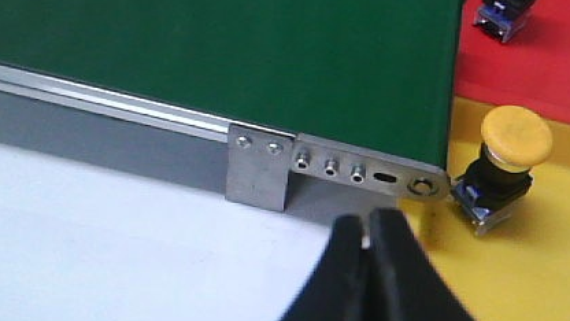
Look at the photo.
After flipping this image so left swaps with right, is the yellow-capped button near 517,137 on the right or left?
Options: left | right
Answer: left
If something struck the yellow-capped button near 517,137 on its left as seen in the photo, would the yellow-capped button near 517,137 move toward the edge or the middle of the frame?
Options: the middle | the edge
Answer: the edge
